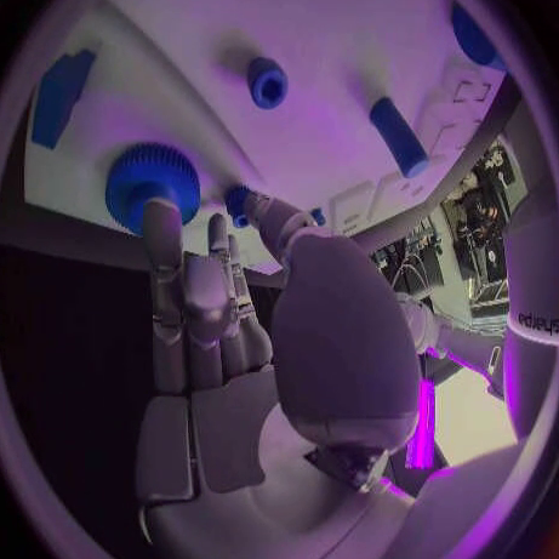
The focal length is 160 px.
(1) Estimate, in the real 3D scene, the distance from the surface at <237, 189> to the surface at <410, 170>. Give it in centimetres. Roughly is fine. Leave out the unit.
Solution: 11
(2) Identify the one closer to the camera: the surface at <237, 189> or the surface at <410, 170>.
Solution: surface at <410, 170>
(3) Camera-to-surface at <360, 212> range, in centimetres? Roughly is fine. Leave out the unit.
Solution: 20
